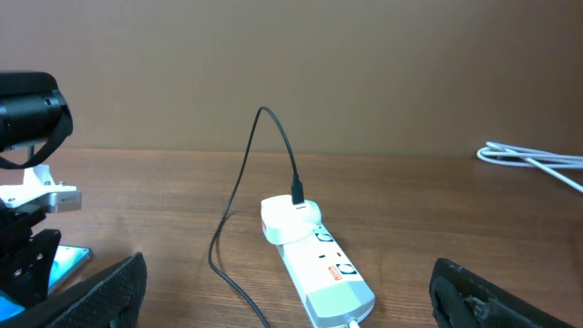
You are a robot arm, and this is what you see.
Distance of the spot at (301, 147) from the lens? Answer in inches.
25.5
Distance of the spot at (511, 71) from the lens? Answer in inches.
21.0
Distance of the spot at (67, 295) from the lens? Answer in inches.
2.6
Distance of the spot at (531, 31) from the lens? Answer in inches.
19.8
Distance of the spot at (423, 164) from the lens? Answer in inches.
23.1
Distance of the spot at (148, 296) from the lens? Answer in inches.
12.2
